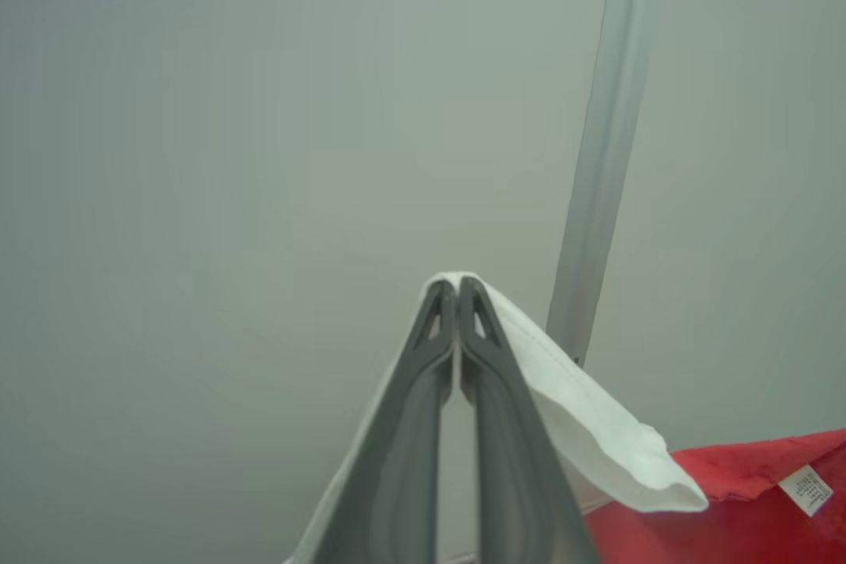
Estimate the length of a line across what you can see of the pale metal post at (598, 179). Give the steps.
Physical size: about 6.0 cm
Edges: (575, 175), (624, 184)
Size in pixels = sqrt((624 - 575)^2 + (184 - 175)^2) = 50 px
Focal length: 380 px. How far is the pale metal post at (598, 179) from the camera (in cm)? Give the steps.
Distance from the camera = focal length * physical size / size in pixels = 380 * 6.0 / 50 = 45.6 cm
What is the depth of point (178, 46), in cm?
27.2
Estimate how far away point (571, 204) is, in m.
0.44
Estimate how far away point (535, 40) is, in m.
0.36
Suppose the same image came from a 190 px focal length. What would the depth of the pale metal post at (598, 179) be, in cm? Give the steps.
Distance from the camera = focal length * physical size / size in pixels = 190 * 6.0 / 50 = 22.8 cm
